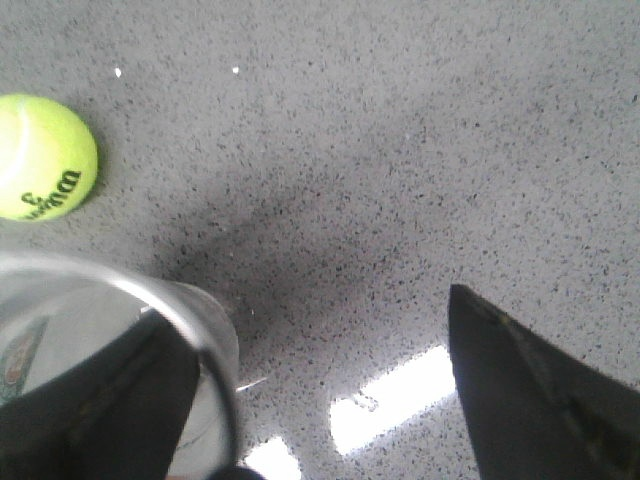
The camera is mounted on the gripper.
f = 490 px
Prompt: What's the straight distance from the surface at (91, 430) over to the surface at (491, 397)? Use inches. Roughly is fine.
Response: about 3 in

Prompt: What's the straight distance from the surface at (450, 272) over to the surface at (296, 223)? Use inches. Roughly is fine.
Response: about 4 in

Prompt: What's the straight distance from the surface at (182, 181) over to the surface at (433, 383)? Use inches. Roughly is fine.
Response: about 8 in

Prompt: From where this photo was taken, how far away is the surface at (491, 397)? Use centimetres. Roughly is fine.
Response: about 10 cm

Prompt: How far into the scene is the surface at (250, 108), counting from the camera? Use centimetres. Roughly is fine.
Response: about 32 cm

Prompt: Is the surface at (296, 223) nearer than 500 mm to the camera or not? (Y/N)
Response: Y

